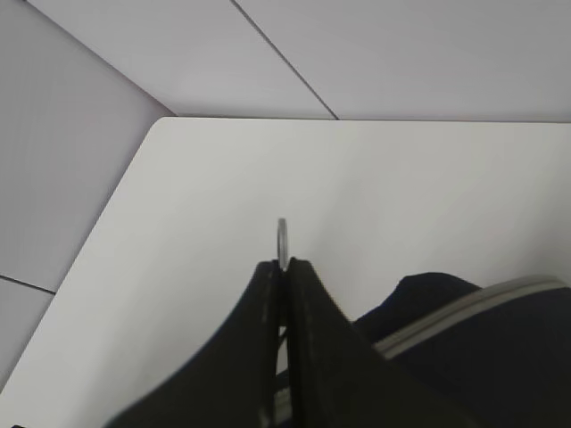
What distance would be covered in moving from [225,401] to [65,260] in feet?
2.460

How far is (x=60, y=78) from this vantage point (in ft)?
2.214

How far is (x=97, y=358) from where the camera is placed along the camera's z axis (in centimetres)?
55.7

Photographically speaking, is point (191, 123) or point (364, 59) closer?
point (364, 59)

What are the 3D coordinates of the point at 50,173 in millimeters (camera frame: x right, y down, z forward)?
(-367, -38, 682)

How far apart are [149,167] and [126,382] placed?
342 millimetres

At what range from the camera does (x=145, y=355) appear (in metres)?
0.499

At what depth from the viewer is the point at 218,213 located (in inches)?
21.14

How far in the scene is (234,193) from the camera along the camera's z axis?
535 mm

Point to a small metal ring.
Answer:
(283, 242)

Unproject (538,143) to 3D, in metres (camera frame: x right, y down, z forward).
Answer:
(0.183, -0.040, 0.321)

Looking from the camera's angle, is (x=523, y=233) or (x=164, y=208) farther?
(x=164, y=208)

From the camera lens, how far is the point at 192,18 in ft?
1.431

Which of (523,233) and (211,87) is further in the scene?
(211,87)

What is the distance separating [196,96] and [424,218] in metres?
0.420

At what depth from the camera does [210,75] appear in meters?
0.548

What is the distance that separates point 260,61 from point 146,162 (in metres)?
0.358

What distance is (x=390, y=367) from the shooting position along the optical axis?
0.232ft
